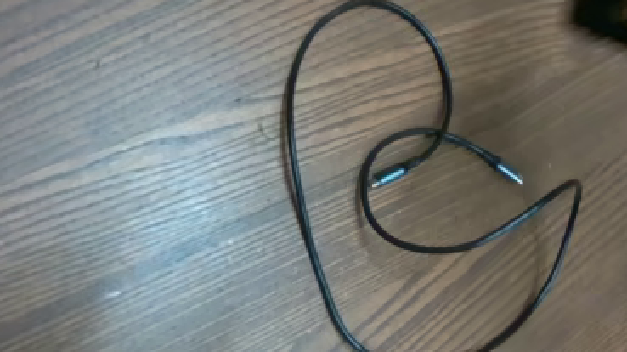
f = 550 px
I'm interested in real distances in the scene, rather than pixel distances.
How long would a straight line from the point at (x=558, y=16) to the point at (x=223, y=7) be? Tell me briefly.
approx 30.9 centimeters
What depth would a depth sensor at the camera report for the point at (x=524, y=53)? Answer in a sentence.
It's roughly 48.3 centimeters from the lens.
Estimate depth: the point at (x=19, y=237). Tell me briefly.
Depth: 32.3 centimeters.
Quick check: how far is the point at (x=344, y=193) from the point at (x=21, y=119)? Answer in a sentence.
It's about 20.7 centimeters.
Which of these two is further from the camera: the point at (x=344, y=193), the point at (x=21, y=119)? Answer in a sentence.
The point at (x=344, y=193) lies farther out.
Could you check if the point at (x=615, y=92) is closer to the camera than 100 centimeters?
yes
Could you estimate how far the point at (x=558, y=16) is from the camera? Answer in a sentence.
The depth is 50.6 centimeters.
